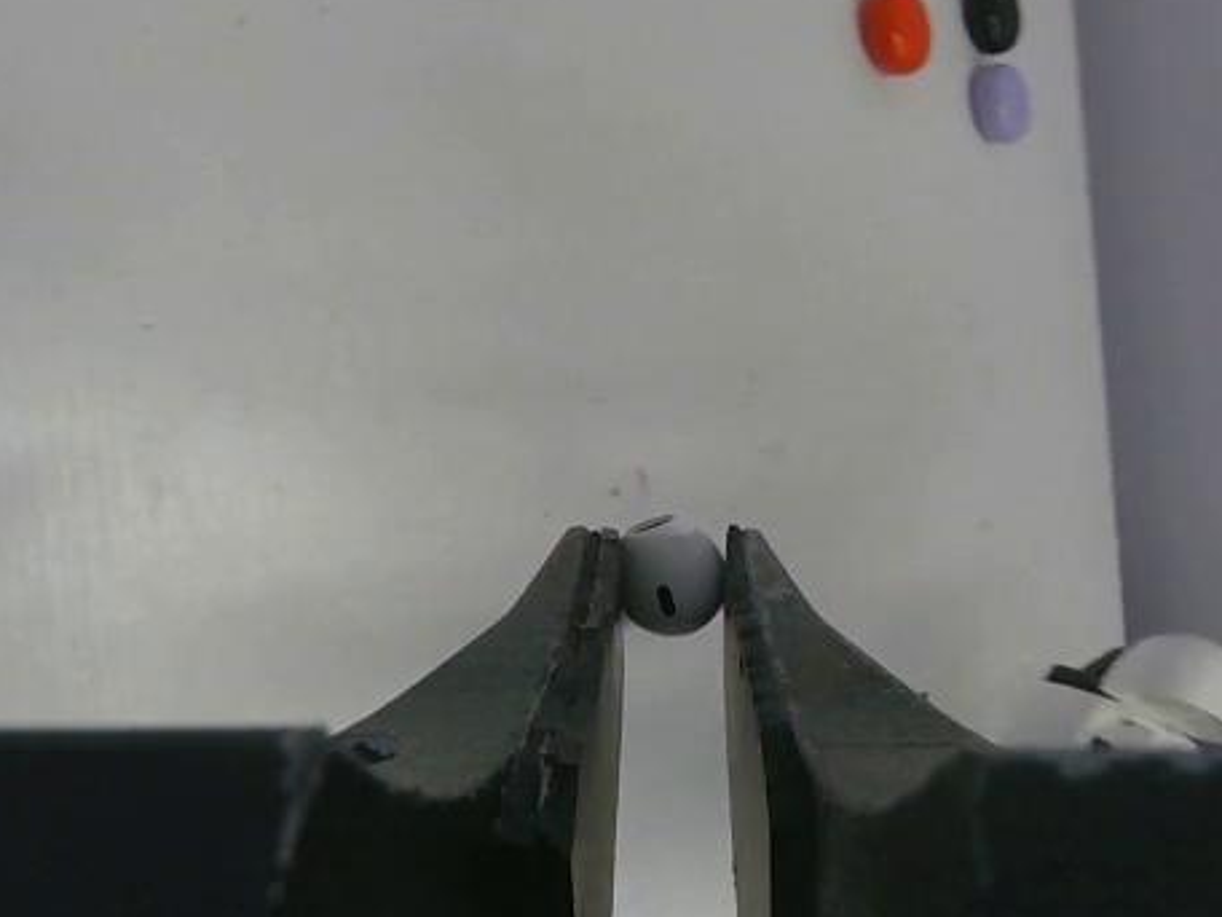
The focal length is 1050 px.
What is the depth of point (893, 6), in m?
0.55
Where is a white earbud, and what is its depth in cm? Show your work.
Position in the image: (676, 569)
Endpoints: (672, 518), (672, 634)
Size in the image = 634 - 518 = 116 px
Real size ≈ 1.5 cm
Distance from the camera = focal length × real size / size in the image = 1050 × 1.5 / 116 = 13.6 cm
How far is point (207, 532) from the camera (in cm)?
30.2
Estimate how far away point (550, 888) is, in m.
0.06
